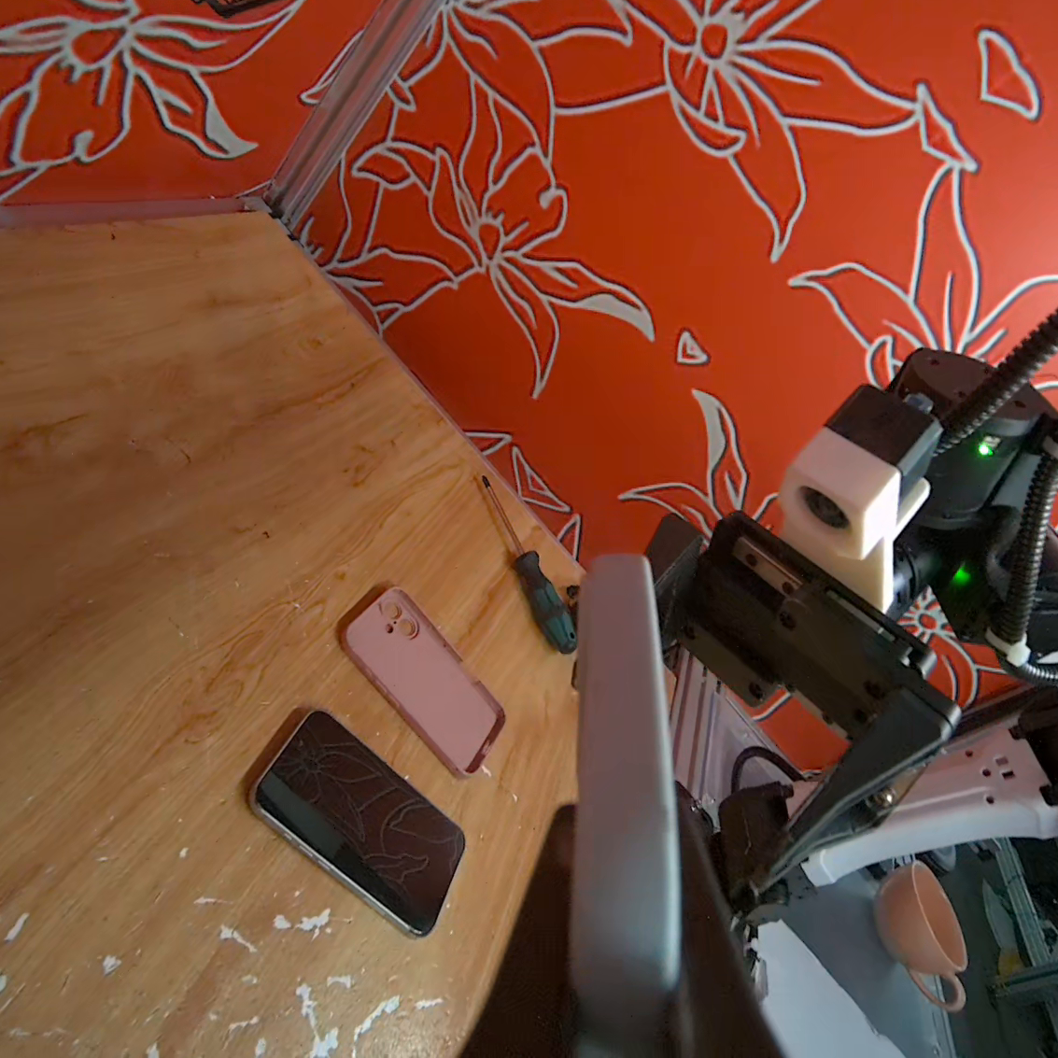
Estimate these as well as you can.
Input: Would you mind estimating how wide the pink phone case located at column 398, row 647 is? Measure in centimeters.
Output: Around 6.9 cm.
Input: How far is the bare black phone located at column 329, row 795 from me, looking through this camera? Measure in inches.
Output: Around 16.0 in.
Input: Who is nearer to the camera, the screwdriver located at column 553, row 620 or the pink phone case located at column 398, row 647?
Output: The pink phone case.
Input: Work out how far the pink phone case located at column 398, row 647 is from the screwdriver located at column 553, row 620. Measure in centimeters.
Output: Around 17.7 cm.
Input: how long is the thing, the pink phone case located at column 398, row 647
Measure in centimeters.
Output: Around 15.1 cm.
